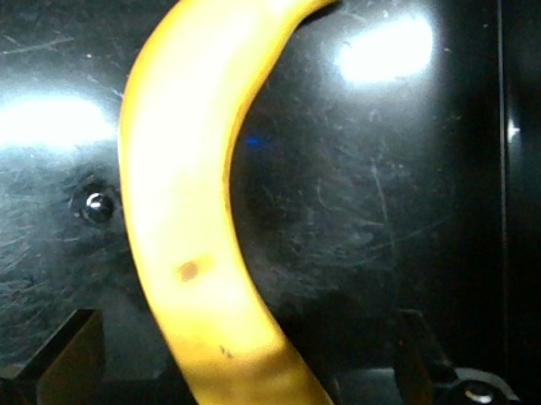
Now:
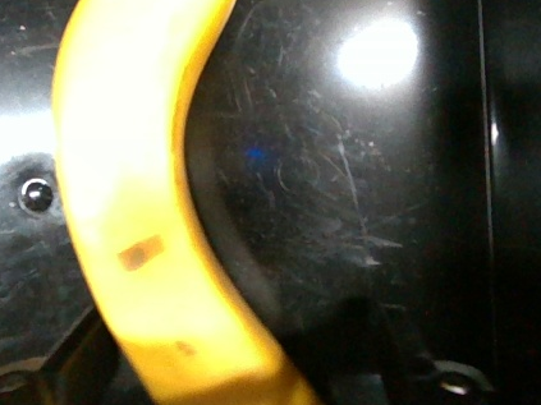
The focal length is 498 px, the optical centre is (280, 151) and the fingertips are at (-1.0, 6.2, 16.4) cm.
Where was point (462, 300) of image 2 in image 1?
[477, 305]
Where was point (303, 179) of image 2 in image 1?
[340, 197]
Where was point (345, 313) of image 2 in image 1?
[368, 317]
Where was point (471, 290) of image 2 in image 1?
[485, 296]
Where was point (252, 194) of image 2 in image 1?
[294, 209]
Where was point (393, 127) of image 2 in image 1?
[421, 151]
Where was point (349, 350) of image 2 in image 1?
[364, 348]
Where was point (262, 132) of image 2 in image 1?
[304, 154]
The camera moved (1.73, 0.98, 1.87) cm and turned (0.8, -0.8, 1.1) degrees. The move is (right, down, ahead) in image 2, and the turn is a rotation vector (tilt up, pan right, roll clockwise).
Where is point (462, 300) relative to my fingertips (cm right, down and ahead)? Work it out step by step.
Match in image 1: (477, 305)
Lens distortion: small
Corrected for the turn = (477, 305) rotated by (-0.8, 0.8, -1.1) degrees = (489, 310)
Parallax in x = 489 − 462 = 27 px
Pixels from centre = 489 − 280 = 209 px
Depth = (focal length × move right − pixels from centre × move ahead) / parallax = (498 × 1.73 − 209 × 1.87) / 27 = (861.54 − 390.83) / 27 = 470.71 / 27 = 17.4 cm
Right of the camera = (x − centre x) × depth / focal length = (462 − 280) × 17.4 / 498 = 6.4 cm
Down from the camera = (y − centre y) × depth / focal length = (300 − 151) × 17.4 / 498 = 5.2 cm
Offset = (right, down, depth) − fingertips = (6.4, 5.2, 17.4) − (-1.0, 6.2, 16.4) = (7.4, -1.0, 1.0) cm
Between the fingers? no
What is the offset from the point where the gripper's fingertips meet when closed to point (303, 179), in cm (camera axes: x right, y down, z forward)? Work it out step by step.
Match in image 1: (340, 197)
Lens distortion: small
Corrected for the turn = (340, 197) rotated by (-0.8, 0.8, -1.1) degrees = (348, 203)
Parallax in x = 348 − 303 = 45 px
Pixels from centre = 348 − 280 = 68 px
Depth = (focal length × move right − pixels from centre × move ahead) / parallax = (498 × 1.73 − 68 × 1.87) / 45 = (861.54 − 127.16) / 45 = 734.38 / 45 = 16.3 cm
Right of the camera = (x − centre x) × depth / focal length = (303 − 280) × 16.3 / 498 = 0.8 cm
Down from the camera = (y − centre y) × depth / focal length = (179 − 151) × 16.3 / 498 = 0.9 cm
Offset = (right, down, depth) − fingertips = (0.8, 0.9, 16.3) − (-1.0, 6.2, 16.4) = (1.8, -5.3, -0.1) cm
Between the fingers? no
